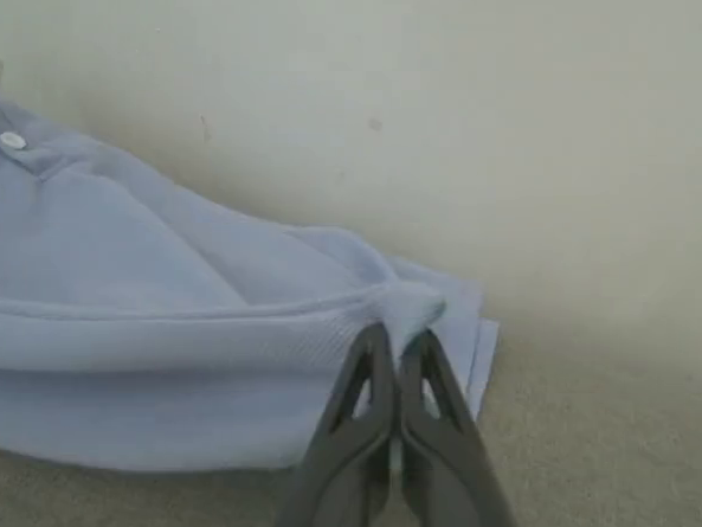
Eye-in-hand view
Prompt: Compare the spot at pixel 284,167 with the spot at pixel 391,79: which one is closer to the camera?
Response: the spot at pixel 391,79

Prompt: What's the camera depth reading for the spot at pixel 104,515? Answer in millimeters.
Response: roughly 225 millimeters

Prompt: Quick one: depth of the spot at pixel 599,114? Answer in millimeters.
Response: roughly 323 millimeters

